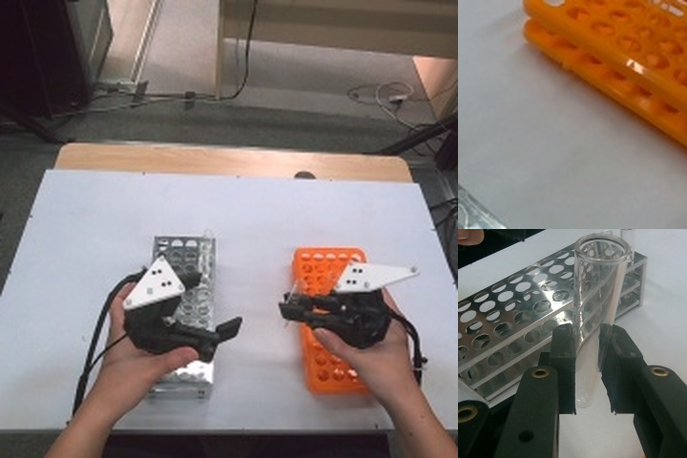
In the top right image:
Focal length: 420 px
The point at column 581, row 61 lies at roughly 30.5 centimetres from the camera.
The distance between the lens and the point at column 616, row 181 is 26.6 centimetres.
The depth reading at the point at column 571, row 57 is 30.6 centimetres.
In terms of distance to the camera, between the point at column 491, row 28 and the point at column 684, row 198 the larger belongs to the point at column 491, row 28.
